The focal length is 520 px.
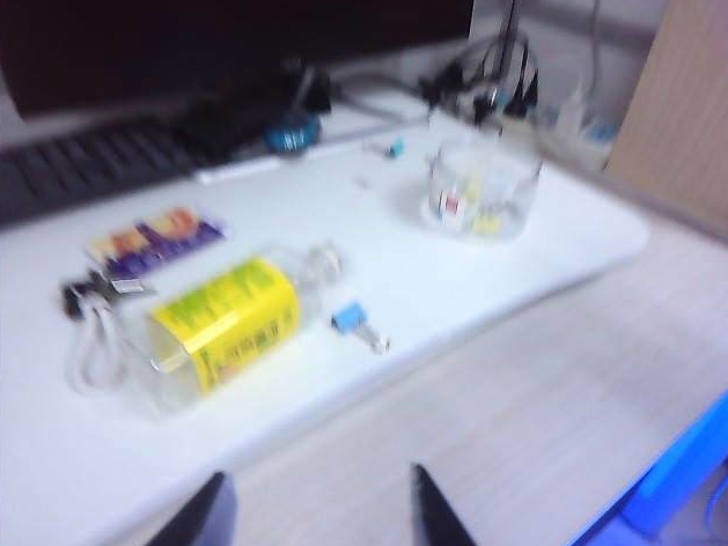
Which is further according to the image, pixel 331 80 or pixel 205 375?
pixel 331 80

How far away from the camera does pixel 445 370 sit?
450 millimetres

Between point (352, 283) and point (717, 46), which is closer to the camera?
point (352, 283)

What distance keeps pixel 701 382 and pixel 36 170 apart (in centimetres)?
64.1

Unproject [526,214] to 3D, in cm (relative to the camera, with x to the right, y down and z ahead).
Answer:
(15.5, -5.6, 49.9)

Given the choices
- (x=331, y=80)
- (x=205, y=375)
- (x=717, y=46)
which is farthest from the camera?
(x=331, y=80)

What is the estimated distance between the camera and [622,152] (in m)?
0.69

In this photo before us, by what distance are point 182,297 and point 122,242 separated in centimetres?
16.4

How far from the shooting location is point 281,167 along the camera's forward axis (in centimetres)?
59.4

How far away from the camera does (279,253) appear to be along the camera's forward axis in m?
0.47

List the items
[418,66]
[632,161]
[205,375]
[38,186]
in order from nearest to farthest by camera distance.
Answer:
[205,375], [38,186], [632,161], [418,66]

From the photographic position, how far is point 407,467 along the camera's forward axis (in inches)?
14.97

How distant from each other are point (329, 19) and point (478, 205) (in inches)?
11.36

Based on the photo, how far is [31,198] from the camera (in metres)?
0.48

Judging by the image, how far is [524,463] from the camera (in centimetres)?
38.6

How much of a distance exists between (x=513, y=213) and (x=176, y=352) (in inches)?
12.56

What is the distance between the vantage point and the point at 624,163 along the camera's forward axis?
690 millimetres

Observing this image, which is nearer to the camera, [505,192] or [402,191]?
[505,192]

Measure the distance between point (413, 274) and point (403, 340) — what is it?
3.12 inches

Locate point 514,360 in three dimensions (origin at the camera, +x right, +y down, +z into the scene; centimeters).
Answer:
(13.3, 7.7, 46.2)

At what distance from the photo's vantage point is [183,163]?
0.55 m

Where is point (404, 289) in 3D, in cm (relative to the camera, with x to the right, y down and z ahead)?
(3.4, 1.4, 44.2)

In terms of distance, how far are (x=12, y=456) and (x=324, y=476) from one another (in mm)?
192
